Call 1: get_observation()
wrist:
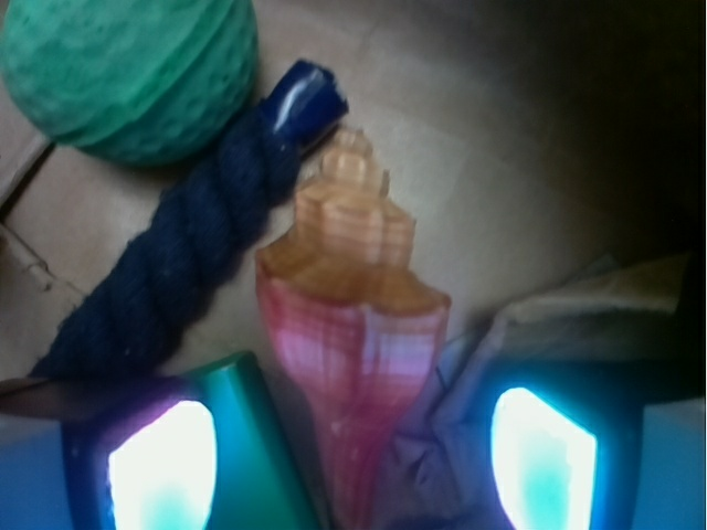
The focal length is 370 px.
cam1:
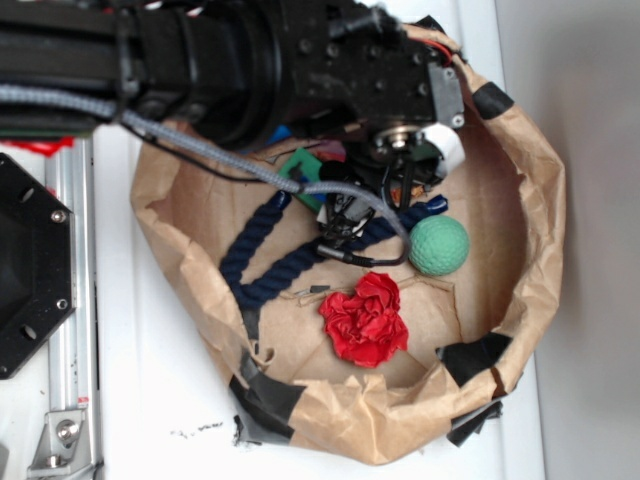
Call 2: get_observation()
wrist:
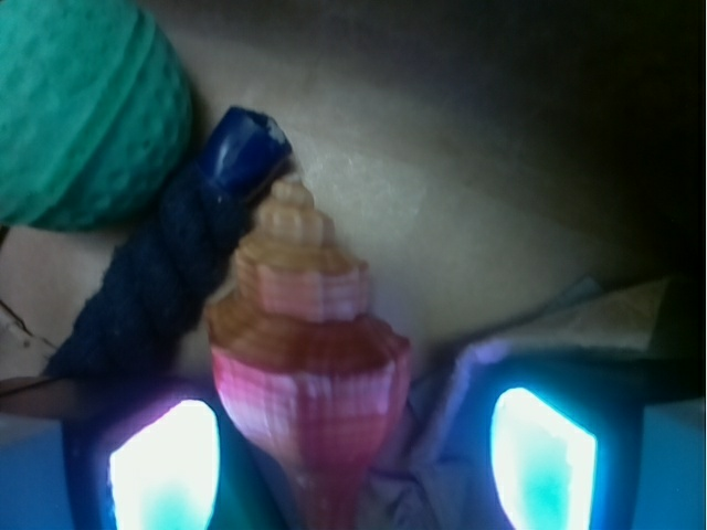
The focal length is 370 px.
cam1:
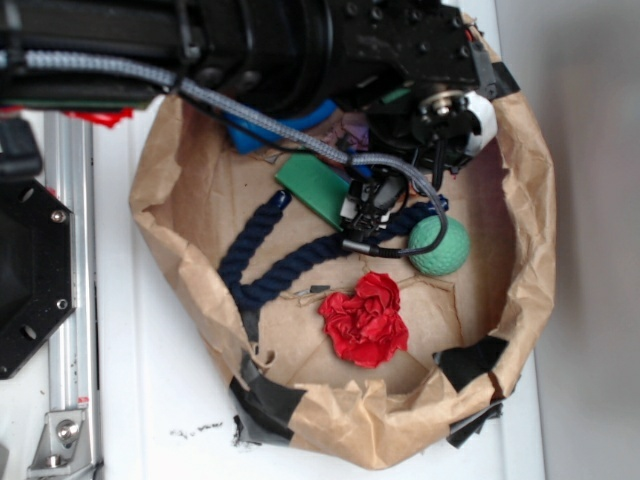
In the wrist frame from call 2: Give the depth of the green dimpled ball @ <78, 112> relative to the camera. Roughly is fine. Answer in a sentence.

In camera coordinates, the green dimpled ball @ <78, 112> has a depth of 4 centimeters.

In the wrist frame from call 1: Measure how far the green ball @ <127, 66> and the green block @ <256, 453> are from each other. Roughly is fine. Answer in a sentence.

The 3D distance between the green ball @ <127, 66> and the green block @ <256, 453> comes to 7 centimeters.

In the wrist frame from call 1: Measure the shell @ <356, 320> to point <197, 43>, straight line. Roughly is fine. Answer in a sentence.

As the crow flies, the shell @ <356, 320> to point <197, 43> is 4 centimeters.

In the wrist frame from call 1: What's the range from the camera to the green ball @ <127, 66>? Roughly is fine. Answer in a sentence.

The green ball @ <127, 66> is at a depth of 5 centimeters.

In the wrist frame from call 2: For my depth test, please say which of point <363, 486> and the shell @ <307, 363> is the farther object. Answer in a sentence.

Depth comparison of point <363, 486> and the shell @ <307, 363>: the farther is point <363, 486>.

